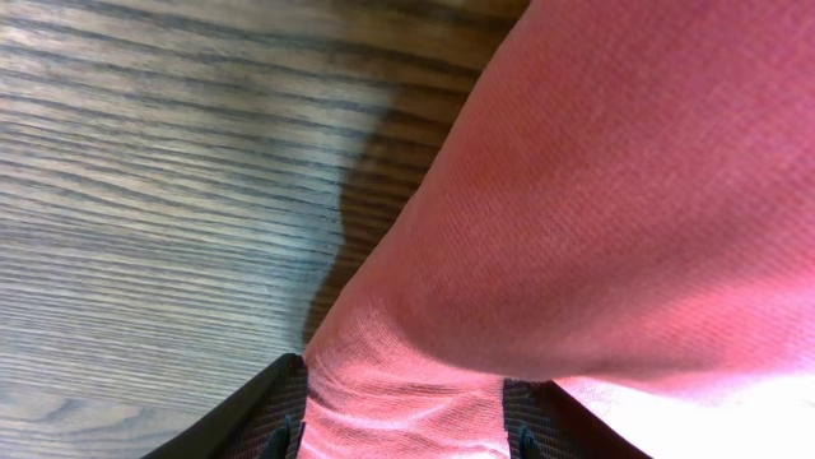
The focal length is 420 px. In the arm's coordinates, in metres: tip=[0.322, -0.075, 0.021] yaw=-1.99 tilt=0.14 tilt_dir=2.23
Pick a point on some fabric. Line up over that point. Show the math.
Fabric: at (590, 262)
Spot straight below the gripper: (406, 359)
Error right in the picture: about 0.035 m
Error up in the picture: about 0.033 m
Picture right, in the arm's axes = (cos(yaw), sin(yaw)) = (cos(-1.99), sin(-1.99)) = (-0.407, -0.913)
Picture up, in the arm's axes = (-sin(yaw), cos(yaw)) = (0.913, -0.407)
Move = error right * picture right + error up * picture up = 0.035 * (-0.407, -0.913) + 0.033 * (0.913, -0.407) = (0.016, -0.045) m
New position = tip + move = (0.322, -0.075) + (0.016, -0.045) = (0.338, -0.120) m
Length of the move = sqrt(0.016^2 + (-0.045)^2) = 0.048 m
Lined up before the move (within 0.02 m)? 0.048 >= 0.02, so no
